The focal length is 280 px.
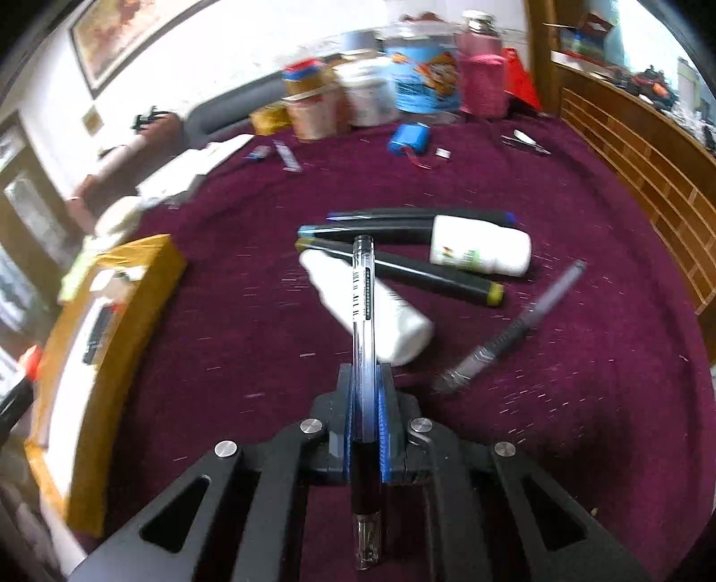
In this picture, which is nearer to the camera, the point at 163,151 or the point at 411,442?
the point at 411,442

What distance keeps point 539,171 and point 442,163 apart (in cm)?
11.4

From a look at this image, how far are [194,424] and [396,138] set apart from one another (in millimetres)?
358

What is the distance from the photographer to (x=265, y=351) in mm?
176

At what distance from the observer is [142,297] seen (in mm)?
196

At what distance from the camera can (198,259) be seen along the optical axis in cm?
26.0

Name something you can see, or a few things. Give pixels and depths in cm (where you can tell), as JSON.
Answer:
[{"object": "loose grey pen", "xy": [515, 331], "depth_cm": 14.8}, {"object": "clear pen", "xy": [364, 304]}, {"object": "blue battery pack", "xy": [410, 138], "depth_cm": 28.4}]

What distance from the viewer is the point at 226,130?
121.8 centimetres

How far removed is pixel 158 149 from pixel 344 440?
1889 millimetres

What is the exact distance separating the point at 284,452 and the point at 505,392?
0.391 ft

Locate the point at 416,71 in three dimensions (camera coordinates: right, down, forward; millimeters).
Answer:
(74, -301, 258)

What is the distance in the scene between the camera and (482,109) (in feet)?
1.016

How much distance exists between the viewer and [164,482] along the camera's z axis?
0.127 meters

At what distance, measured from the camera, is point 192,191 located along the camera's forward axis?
37.1cm

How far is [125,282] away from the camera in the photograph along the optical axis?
25.1cm

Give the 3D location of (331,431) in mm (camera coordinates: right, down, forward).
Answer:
(-8, 39, 76)

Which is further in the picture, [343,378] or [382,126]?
[382,126]

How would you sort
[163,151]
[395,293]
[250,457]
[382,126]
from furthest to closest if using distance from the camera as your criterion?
[163,151], [382,126], [395,293], [250,457]
